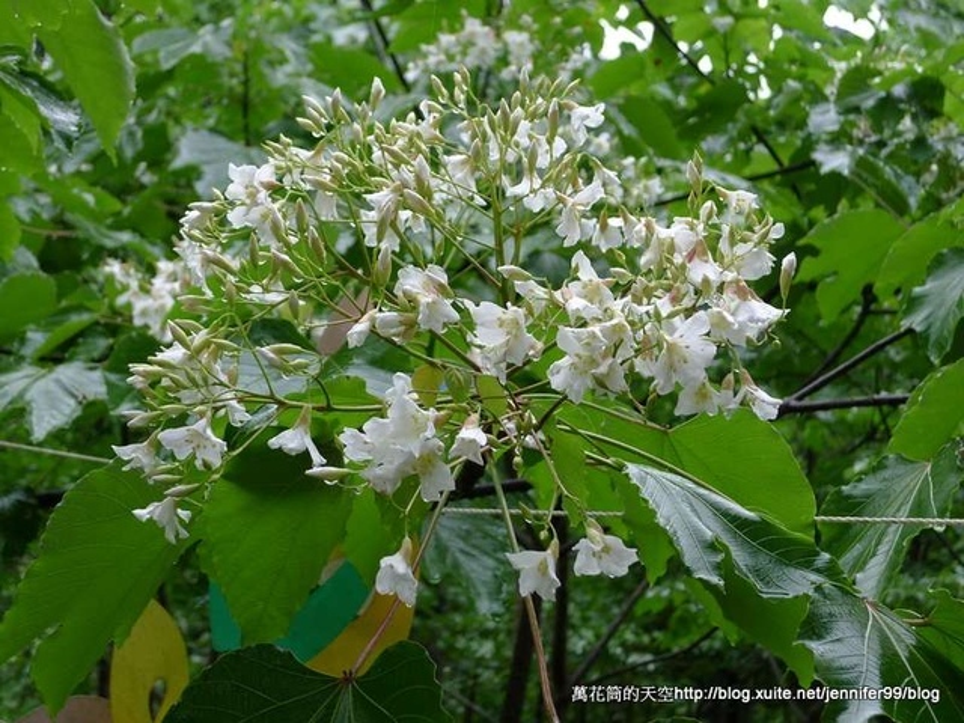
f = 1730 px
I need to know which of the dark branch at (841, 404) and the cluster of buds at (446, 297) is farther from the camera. The dark branch is the more distant one.
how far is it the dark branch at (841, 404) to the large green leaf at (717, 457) The distance is about 10.0 in.
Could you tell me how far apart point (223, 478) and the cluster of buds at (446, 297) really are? Somewhere around 5.3 in.
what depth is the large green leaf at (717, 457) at 32.3 in from the camera.
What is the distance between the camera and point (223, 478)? I'd estimate 30.5 in.
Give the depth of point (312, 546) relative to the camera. Approximately 31.1 in.
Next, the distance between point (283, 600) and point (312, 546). ~1.1 in
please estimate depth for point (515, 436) I'd say 29.7 in.
